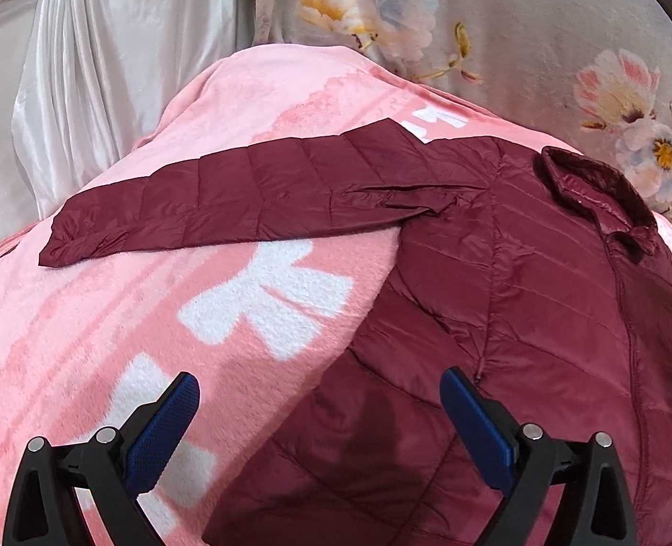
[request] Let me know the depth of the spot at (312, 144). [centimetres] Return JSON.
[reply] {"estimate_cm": 33.7}
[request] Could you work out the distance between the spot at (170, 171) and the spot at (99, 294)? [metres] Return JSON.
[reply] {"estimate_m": 0.179}
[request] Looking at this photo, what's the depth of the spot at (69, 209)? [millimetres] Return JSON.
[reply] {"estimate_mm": 236}
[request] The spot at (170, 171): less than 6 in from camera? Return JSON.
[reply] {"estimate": false}
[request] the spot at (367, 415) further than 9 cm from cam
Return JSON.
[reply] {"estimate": true}
